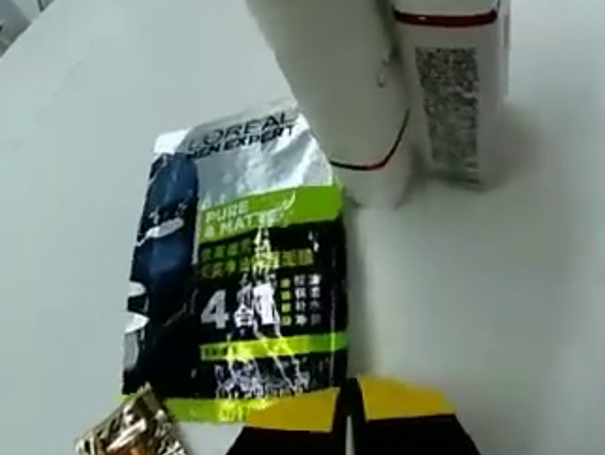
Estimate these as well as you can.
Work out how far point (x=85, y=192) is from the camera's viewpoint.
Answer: approximately 24.3 cm
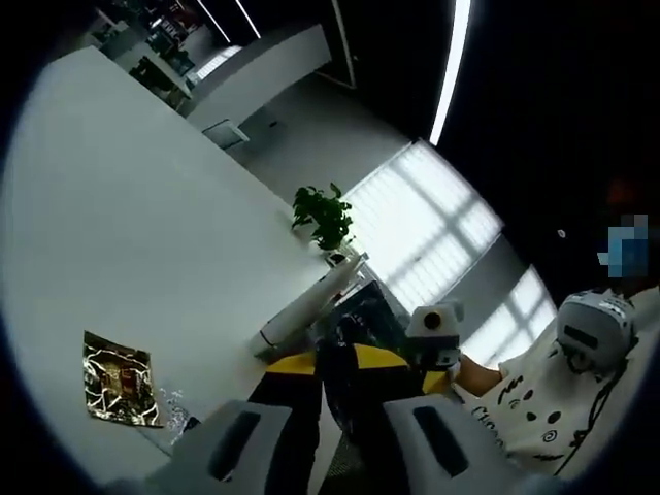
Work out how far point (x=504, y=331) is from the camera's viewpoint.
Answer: approximately 214.1 cm
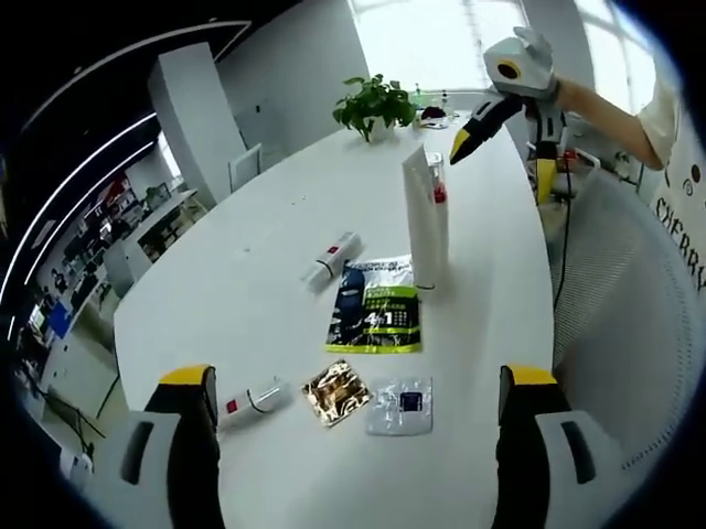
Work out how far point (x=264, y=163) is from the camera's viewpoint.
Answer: approximately 318.2 cm
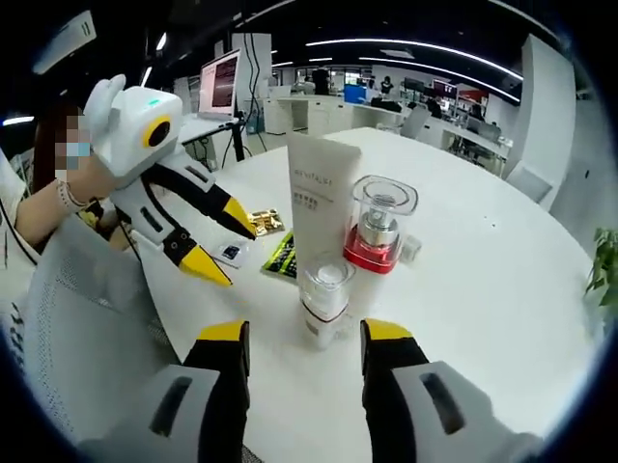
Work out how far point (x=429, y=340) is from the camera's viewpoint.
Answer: approximately 18.5 cm
